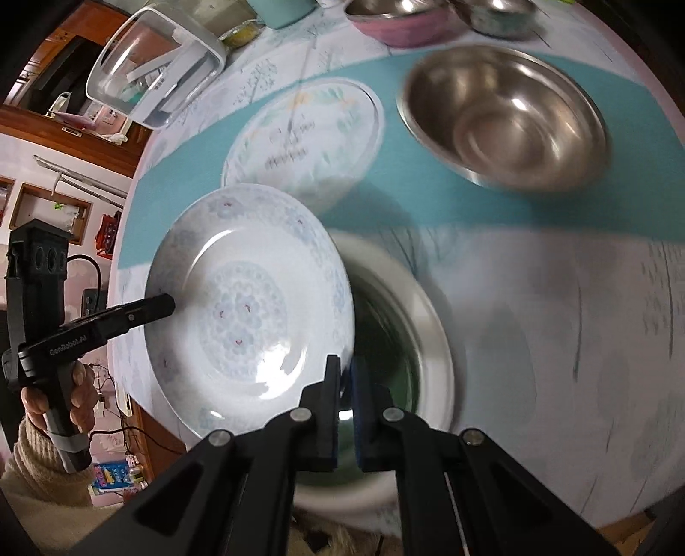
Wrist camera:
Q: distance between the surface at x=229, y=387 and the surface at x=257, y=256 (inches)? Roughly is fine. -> 4in
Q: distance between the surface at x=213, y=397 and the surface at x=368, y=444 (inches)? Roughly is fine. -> 6in
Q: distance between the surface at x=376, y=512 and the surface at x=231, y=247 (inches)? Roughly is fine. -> 9in
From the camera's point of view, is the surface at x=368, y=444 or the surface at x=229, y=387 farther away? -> the surface at x=229, y=387
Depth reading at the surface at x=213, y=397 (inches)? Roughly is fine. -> 7in
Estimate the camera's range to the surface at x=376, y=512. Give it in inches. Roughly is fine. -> 6in
